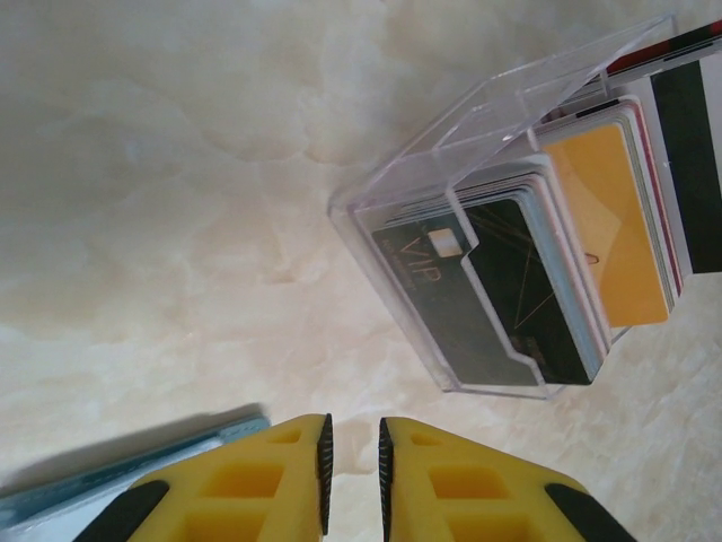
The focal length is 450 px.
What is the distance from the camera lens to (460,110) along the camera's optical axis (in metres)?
0.18

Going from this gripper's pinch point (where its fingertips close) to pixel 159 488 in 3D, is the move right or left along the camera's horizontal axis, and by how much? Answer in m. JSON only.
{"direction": "left", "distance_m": 0.028}

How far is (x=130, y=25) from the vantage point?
0.12 metres

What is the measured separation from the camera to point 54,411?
0.13 metres

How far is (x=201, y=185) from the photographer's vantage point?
0.452ft

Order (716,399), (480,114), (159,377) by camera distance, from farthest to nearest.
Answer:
(716,399) > (480,114) > (159,377)

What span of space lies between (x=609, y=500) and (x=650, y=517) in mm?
77

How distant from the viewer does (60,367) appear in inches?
4.95

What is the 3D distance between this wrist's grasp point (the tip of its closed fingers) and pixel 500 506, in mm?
40

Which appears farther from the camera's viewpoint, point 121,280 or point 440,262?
point 440,262

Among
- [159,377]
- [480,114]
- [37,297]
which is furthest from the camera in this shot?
[480,114]

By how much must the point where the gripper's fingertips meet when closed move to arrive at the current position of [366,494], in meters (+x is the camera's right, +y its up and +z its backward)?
(0.005, -0.061, -0.099)

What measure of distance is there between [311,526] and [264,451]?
0.046 feet

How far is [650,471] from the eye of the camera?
33.9 cm

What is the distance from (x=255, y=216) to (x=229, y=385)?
0.193 ft

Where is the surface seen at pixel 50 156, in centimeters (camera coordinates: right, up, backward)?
(-8.1, 3.2, -11.7)

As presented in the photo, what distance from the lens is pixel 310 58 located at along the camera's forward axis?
149 mm

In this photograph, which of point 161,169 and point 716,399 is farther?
point 716,399

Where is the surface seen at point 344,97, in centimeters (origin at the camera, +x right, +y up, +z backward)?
(-0.3, 6.3, -15.8)

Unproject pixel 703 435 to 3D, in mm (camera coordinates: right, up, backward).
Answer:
(306, -140, -384)

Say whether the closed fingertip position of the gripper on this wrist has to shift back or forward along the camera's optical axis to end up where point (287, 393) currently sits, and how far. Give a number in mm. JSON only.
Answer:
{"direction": "forward", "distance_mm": 71}

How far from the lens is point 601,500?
0.31 m

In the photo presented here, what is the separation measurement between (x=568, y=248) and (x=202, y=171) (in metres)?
0.12

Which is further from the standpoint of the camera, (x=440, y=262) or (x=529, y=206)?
(x=440, y=262)

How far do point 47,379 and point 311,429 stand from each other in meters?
0.09

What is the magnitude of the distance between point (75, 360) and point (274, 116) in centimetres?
9.6

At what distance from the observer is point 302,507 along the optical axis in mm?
61
